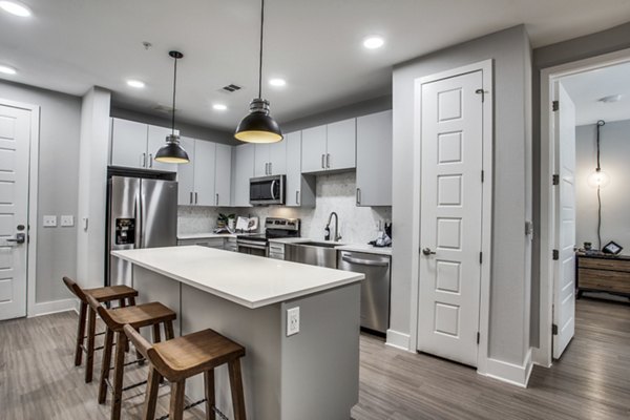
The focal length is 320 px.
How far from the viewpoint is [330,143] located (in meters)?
4.15

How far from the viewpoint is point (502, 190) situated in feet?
8.16

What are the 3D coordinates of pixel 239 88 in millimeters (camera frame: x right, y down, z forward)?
(-884, -1428, 3746)

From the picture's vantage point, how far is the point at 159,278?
250 centimetres

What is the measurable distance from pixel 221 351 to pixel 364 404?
115 centimetres

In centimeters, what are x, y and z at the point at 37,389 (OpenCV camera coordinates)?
(-199, 128, 228)

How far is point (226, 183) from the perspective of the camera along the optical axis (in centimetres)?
550

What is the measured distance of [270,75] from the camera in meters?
3.36

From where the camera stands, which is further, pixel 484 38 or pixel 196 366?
pixel 484 38

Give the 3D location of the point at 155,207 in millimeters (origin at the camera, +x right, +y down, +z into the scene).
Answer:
(-2066, -34, 4133)

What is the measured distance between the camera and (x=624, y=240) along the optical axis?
4992mm

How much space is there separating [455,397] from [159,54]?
3722 mm

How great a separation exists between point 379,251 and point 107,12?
3.01m

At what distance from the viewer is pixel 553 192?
110 inches

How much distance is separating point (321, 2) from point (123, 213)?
3.26 meters

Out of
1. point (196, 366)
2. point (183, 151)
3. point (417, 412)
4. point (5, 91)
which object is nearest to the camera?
point (196, 366)

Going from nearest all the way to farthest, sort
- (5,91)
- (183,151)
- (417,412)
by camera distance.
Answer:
(417,412) < (183,151) < (5,91)

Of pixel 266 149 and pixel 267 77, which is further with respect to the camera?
pixel 266 149

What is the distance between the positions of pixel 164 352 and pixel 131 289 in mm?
1420

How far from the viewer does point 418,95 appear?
9.55ft

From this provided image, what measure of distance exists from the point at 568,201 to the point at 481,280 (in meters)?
1.50

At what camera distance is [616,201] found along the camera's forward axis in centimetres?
504
